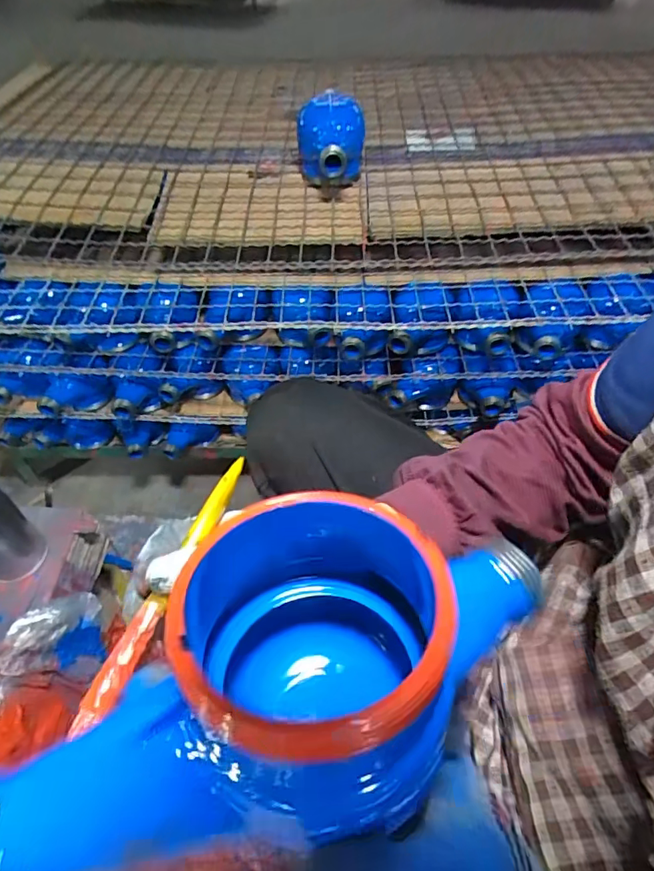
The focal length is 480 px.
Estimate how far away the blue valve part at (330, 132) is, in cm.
60.8
